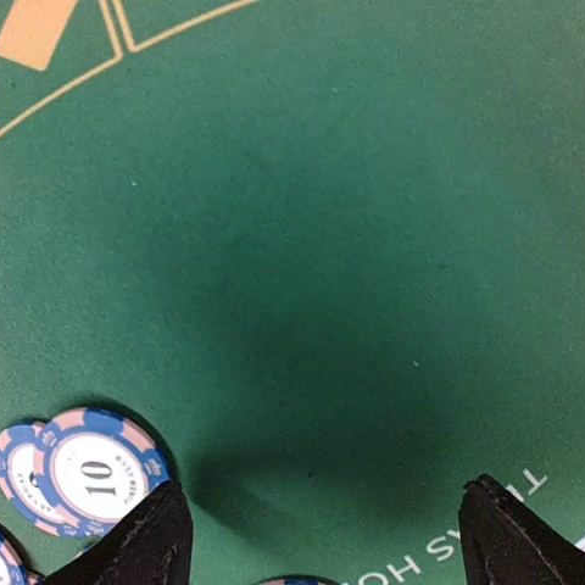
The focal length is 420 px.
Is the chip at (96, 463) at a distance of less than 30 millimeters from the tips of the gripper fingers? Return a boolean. false
